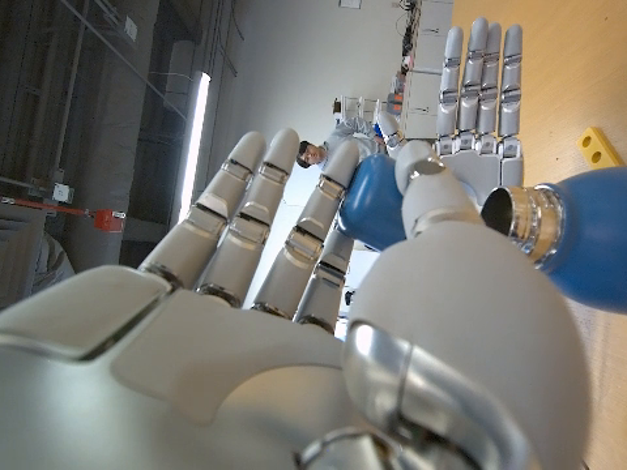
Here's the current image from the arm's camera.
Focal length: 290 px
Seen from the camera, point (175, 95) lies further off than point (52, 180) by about 1.6 metres.
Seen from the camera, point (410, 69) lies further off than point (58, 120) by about 1.4 metres.
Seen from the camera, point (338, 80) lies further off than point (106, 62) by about 1.5 metres.
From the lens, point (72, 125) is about 2.4 metres away.
